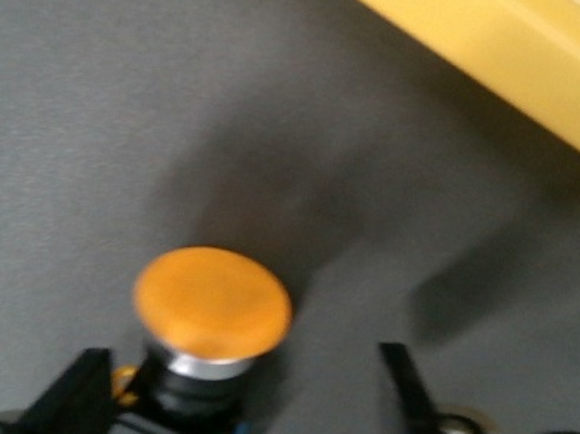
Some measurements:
### From the camera's point of view, how much farther is the spot at pixel (355, 316) than the spot at pixel (203, 344)?
(A) 3cm (B) 5cm
A

### Depth estimate for the spot at pixel (297, 108), please.
(A) 14cm (B) 54cm (C) 28cm
A

### For the spot at pixel (200, 301) and the spot at pixel (533, 412), whose distance to the camera is larger?
(A) the spot at pixel (533, 412) (B) the spot at pixel (200, 301)
A

### Please tell me the depth of the spot at pixel (476, 310) as seen from the camera.
(A) 16cm (B) 34cm
A

### Depth estimate for the spot at pixel (380, 138), please.
(A) 14cm (B) 21cm
A

### I want to know how far the spot at pixel (476, 310) is from the spot at pixel (380, 138).
(A) 10cm (B) 3cm (C) 6cm (D) 2cm
C

